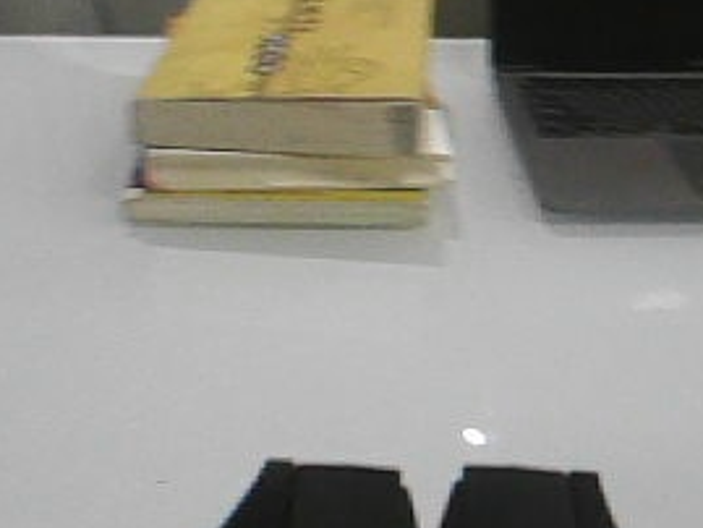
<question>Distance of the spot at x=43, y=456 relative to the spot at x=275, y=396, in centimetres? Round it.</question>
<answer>9</answer>
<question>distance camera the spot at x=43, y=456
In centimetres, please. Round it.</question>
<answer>49</answer>
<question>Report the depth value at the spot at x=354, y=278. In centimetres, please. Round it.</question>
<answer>61</answer>
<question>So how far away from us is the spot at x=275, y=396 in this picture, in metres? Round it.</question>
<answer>0.52</answer>
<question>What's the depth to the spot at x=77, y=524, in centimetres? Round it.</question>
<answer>45</answer>
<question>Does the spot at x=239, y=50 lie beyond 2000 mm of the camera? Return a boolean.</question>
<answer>False</answer>
